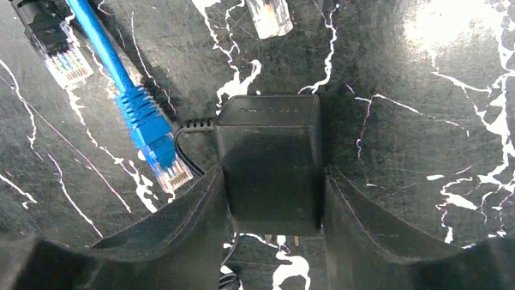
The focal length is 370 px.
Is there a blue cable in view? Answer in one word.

Yes

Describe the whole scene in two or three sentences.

A black, blocky power adapter with a thin black cord sits between two dark gripper fingers that reach in from the bottom of the view. To its left are a blue network cable and a black one, both with clear plugs, and another clear plug is at the top. Everything rests on a glossy black surface with white marble-like veins and a bright reflection at the upper right.

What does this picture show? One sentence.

A gripper's dark fingers are at a black power adapter on a dark marbled surface, with network cable connectors nearby.

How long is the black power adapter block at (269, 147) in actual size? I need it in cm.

5.2

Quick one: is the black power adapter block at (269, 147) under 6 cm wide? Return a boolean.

true

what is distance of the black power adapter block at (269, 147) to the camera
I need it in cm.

12.2

